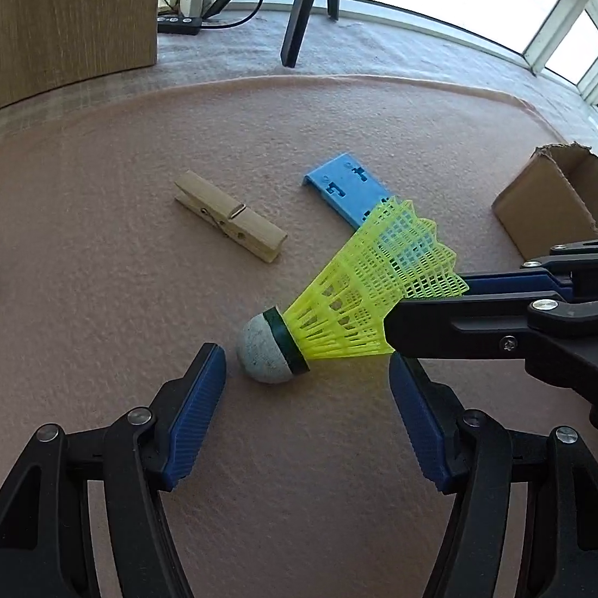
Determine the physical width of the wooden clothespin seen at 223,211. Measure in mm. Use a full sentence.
The width across the wooden clothespin seen at 223,211 works out to 15 millimetres.
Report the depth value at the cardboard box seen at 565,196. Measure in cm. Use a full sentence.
The depth of the cardboard box seen at 565,196 is 16.0 centimetres.
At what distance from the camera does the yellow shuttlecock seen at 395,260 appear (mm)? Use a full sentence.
The camera sees the yellow shuttlecock seen at 395,260 at a depth of 115 millimetres.
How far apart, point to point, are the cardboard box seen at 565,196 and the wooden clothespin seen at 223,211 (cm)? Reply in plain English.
Straight-line distance, the cardboard box seen at 565,196 to the wooden clothespin seen at 223,211: 19.9 centimetres.
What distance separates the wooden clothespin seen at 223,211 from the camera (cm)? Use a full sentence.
From where the picture was taken, the wooden clothespin seen at 223,211 is about 14.2 centimetres away.
